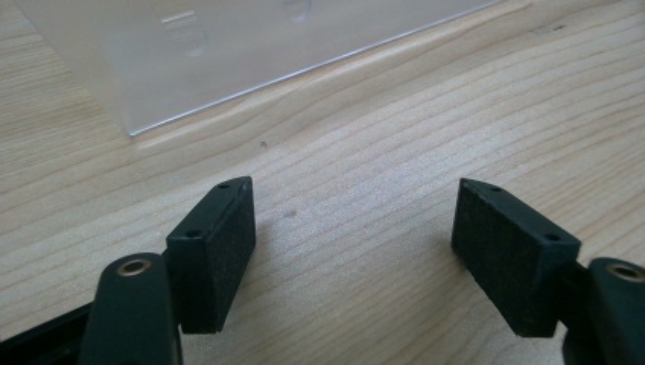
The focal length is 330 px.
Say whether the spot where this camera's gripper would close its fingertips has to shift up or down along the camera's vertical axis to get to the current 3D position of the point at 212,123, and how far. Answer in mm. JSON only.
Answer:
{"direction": "up", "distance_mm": 29}

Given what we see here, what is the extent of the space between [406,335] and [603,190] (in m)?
0.09

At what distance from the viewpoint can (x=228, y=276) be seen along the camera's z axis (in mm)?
72

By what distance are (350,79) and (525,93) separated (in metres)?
0.07

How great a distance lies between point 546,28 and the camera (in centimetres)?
16.0

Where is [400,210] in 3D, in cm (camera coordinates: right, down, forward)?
(2.6, 0.9, 11.2)

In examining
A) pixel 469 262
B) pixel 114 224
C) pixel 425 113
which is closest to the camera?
pixel 469 262

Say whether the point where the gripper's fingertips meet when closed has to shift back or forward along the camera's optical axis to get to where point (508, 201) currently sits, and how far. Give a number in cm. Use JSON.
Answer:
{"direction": "back", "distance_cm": 3.6}

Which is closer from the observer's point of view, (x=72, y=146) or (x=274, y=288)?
(x=274, y=288)

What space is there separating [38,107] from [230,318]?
121 mm

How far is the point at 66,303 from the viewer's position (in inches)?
3.80

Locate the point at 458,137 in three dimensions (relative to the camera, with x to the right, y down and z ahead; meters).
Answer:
(0.052, -0.018, 0.127)

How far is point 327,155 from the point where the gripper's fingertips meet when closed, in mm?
21

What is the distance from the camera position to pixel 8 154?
12.3 centimetres

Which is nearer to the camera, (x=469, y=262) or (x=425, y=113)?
(x=469, y=262)

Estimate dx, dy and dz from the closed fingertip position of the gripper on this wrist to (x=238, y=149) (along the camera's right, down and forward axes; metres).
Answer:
(-0.042, -0.019, 0.012)

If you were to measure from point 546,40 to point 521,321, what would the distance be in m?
0.15

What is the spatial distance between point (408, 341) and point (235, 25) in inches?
4.48

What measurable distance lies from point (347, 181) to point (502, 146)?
0.203 feet

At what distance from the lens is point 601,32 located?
158 millimetres

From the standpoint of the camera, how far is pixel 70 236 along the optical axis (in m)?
0.11

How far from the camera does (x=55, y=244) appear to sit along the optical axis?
0.10 metres

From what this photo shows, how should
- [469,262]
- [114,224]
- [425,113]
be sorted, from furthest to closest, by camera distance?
[425,113] → [114,224] → [469,262]

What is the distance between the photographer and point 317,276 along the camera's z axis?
101 mm

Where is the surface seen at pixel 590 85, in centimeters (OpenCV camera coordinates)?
(11.6, -4.3, 14.1)

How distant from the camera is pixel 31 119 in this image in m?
0.13
